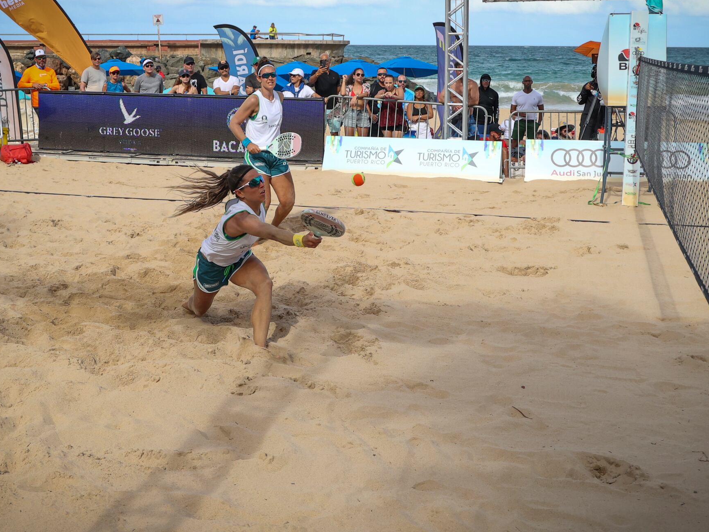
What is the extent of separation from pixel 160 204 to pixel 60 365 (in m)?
5.42

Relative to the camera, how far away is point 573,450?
359cm

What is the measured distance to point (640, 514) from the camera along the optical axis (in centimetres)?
306

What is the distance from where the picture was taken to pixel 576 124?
20.0 meters

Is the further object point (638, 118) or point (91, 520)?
point (638, 118)

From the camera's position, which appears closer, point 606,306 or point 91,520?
point 91,520

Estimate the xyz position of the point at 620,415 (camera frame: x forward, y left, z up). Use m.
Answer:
(3.99, -1.43, -0.80)

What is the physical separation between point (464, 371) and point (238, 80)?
13090 millimetres

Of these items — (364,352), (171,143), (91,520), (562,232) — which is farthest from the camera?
(171,143)

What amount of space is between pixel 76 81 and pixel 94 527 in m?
25.8

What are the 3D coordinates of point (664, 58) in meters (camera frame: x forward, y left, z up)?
(9.39, -3.93, 2.63)

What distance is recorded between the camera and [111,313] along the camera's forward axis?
214 inches

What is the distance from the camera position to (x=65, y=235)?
775 centimetres

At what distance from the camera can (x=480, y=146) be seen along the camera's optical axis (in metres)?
12.0

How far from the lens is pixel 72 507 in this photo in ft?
10.1

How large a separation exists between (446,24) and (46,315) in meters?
8.81

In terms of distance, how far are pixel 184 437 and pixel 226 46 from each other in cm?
1411

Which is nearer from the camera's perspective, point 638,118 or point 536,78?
point 638,118

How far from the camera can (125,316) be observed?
5.42 m

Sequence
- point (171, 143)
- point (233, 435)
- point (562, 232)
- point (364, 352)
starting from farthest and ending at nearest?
point (171, 143) → point (562, 232) → point (364, 352) → point (233, 435)

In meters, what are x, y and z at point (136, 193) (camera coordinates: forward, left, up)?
(10.44, 3.10, 1.04)

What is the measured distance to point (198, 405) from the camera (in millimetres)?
4006

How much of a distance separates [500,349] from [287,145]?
19.6 ft
